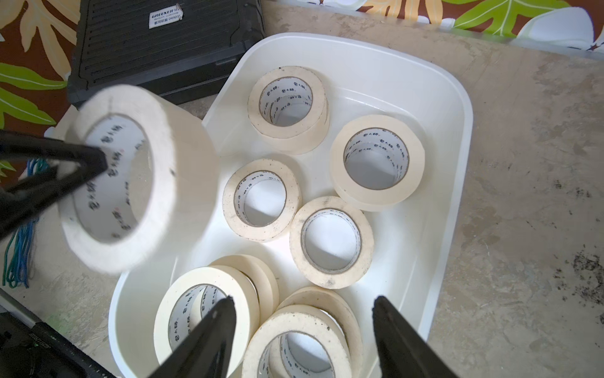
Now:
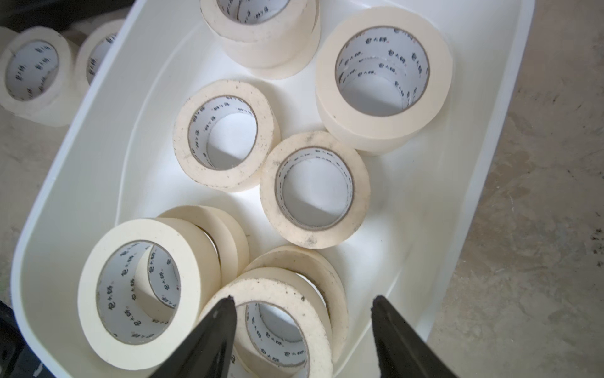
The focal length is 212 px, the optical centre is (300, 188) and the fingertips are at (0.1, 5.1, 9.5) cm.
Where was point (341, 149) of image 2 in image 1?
[349, 210]
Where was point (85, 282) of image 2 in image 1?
[160, 318]
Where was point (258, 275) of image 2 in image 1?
[292, 310]
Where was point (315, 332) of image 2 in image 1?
[339, 355]
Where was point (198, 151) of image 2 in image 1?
[239, 211]
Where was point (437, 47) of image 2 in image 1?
[413, 142]
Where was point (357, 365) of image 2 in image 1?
out of view
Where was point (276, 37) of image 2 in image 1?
[301, 135]
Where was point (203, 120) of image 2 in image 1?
[243, 187]
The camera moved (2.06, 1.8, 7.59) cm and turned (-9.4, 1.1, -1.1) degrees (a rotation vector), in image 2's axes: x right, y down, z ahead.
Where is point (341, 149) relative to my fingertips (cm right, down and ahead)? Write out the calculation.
Same point in image 1: (349, 210)
Lens distortion: small, but non-square pixels can throw off triangulation
Estimated depth ≈ 21.6 cm
Right of the camera ≈ 4.1 cm
Down from the camera ≈ -3.7 cm
From the fingertips = (right, down, depth) - fingertips = (4.1, -3.7, 21.6) - (0.1, 5.1, 9.5) = (4.0, -8.8, 12.1) cm
Would closing now pinch that exact spot? no
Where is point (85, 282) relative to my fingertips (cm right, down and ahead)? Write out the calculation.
Same point in image 1: (160, 318)
Lens distortion: small
Corrected for the turn = (160, 318) rotated by (9.4, -1.1, 1.1) degrees = (164, 273)
Disparity in x = 164 - 85 = 79 px
Pixels from centre = 164 - 300 = -136 px
Depth = (focal length · move right - pixels from centre · move ahead) / disparity = (212 · 2.06 - (-136) · 7.59) / 79 = (436.72 - (-1032.24)) / 79 = 1468.96 / 79 = 18.6 cm
Right of the camera ≈ -18.9 cm
Down from the camera ≈ 7.7 cm
From the fingertips = (right, down, depth) - fingertips = (-18.9, 7.7, 18.6) - (0.1, 5.1, 9.5) = (-19.0, 2.6, 9.1) cm
Would closing now pinch that exact spot? no
